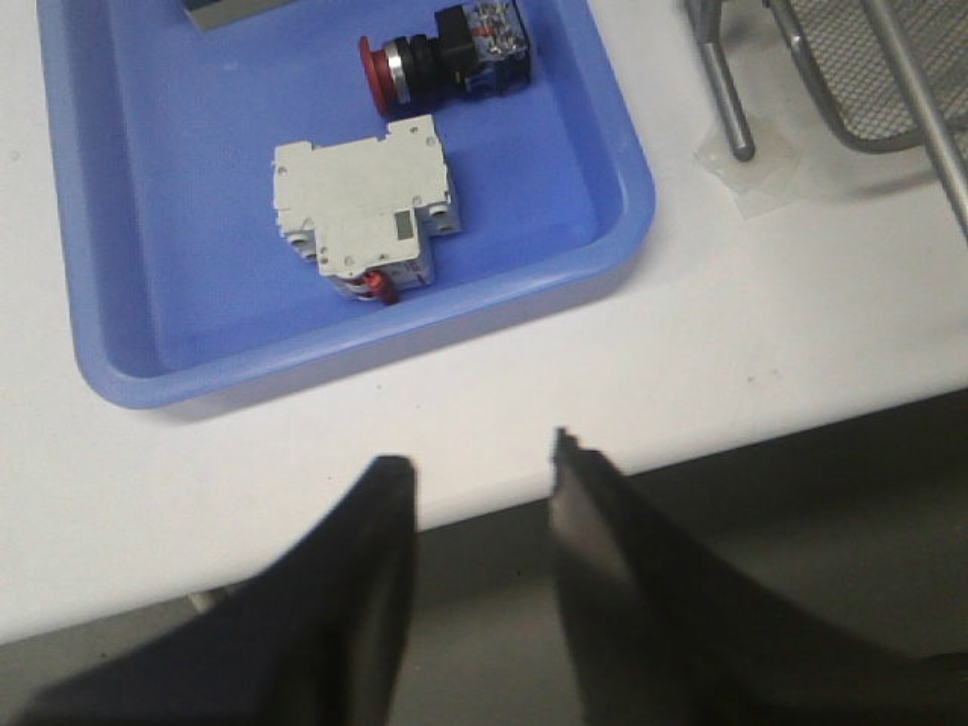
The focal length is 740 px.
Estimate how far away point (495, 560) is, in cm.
93.0
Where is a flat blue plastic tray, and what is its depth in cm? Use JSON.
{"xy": [180, 212], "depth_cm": 36.4}
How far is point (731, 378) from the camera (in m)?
0.314
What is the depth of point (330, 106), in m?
0.370
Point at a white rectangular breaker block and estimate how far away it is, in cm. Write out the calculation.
Pixel: (363, 212)
Edge pixels: (281, 233), (455, 196)
Size in pixels = sqrt((455 - 281)**2 + (233 - 196)**2) = 178 px
Real size ~ 7.5 cm
Depth = focal length * real size / size in pixels = 740 * 7.5 / 178 = 31.2 cm
